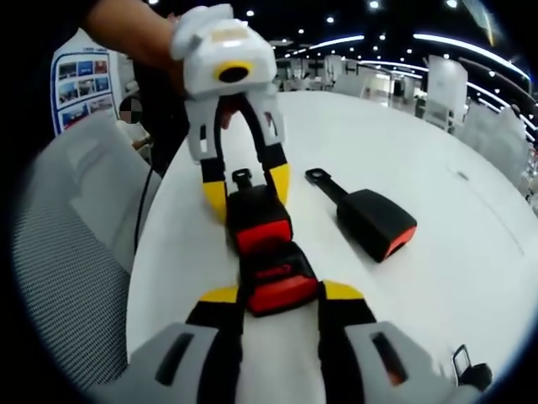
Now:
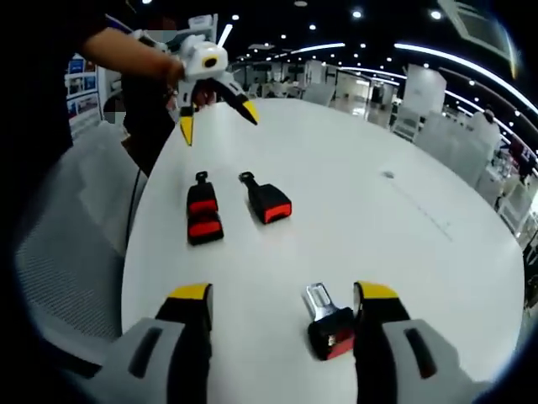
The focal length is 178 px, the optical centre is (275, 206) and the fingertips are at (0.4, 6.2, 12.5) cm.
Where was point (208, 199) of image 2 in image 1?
[276, 220]
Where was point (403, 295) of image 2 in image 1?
out of view
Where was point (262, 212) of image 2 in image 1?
[383, 243]
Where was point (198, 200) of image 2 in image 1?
[258, 222]
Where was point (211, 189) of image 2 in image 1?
[275, 201]
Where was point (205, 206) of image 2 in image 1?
[272, 232]
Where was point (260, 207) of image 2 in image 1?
[373, 234]
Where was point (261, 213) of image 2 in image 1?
[379, 243]
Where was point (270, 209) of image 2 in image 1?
[395, 239]
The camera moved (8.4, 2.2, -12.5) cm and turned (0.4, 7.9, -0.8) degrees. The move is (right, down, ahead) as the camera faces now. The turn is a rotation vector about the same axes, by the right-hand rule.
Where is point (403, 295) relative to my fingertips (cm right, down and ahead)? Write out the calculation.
Match in image 1: out of view, so can't triangulate
Depth: about 17.0 cm
Right of the camera: about 17.2 cm
Down from the camera: about 11.8 cm
Offset = (right, down, depth) - fingertips = (17.2, 11.8, 17.0) - (0.4, 6.2, 12.5) = (16.8, 5.6, 4.5) cm
Is that point where the fingertips would close? no
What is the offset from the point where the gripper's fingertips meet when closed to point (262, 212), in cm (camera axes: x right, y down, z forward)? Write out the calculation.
Match in image 1: (383, 243)
Lens distortion: too large to triangulate
Depth: about 25.2 cm
Right of the camera = (x - centre x) * depth / focal length = (262 - 275) * 25.2 / 178 = -1.8 cm
Down from the camera = (y - centre y) * depth / focal length = (212 - 206) * 25.2 / 178 = 0.8 cm
Offset = (right, down, depth) - fingertips = (-1.8, 0.8, 25.2) - (0.4, 6.2, 12.5) = (-2.2, -5.4, 12.7) cm
Is that point where the fingertips would close? no
